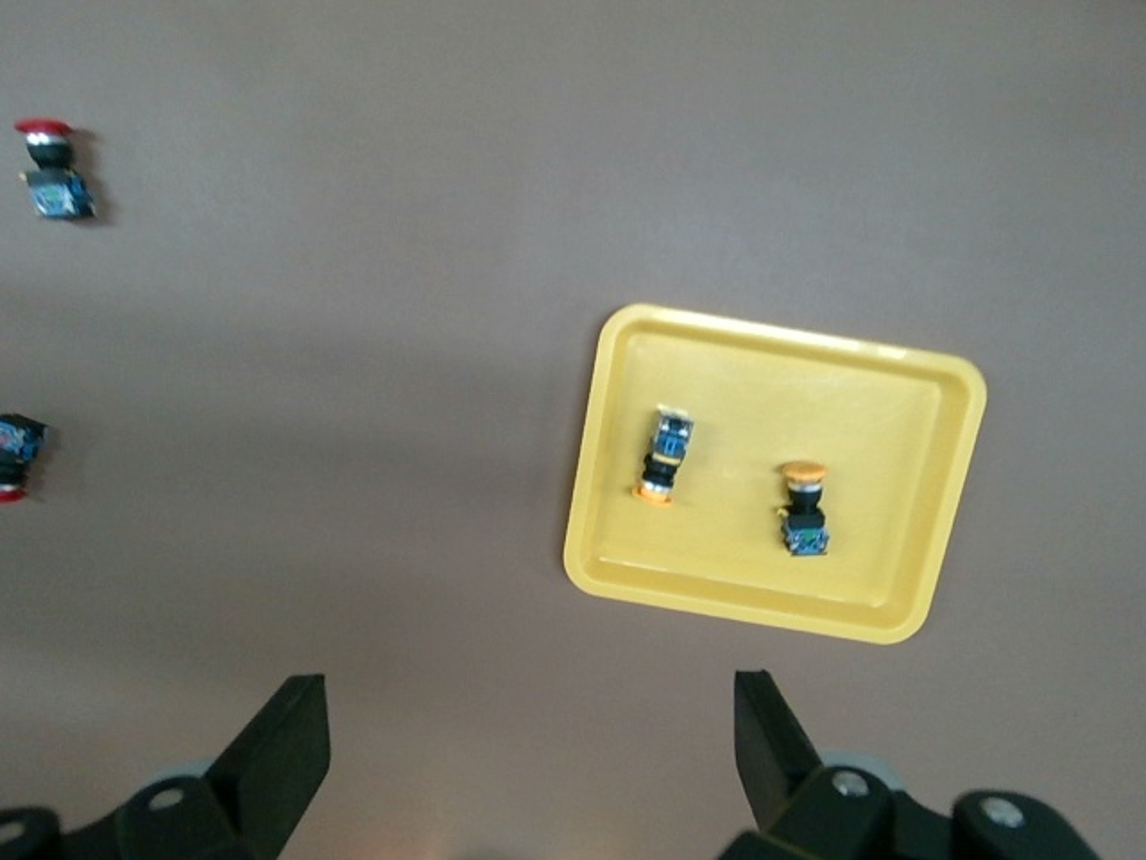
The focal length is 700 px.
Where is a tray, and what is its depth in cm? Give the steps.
Pixel: (889, 416)
Edges: (583, 444), (957, 506)
Apparent span = sqrt((957 - 583)^2 + (506 - 444)^2) = 379 px
True span: about 33.5 cm
Depth = focal length * true span / apparent span = 700 * 33.5 / 379 = 61.9 cm
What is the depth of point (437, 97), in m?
0.586
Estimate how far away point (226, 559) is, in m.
0.669
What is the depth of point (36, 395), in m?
0.648
